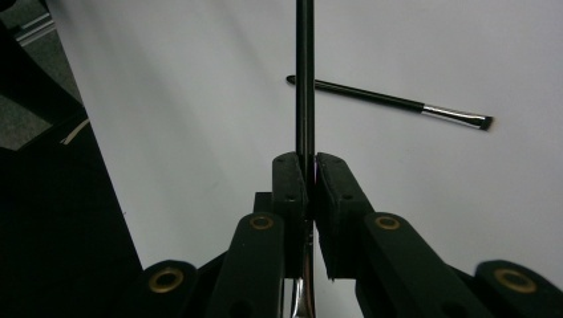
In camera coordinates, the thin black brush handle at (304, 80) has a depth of 9.1 cm.
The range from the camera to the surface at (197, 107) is 23.1 cm.
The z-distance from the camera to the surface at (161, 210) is 21.3 cm.
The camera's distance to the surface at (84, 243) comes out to 22.9 cm.
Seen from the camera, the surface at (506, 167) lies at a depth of 19.3 cm.
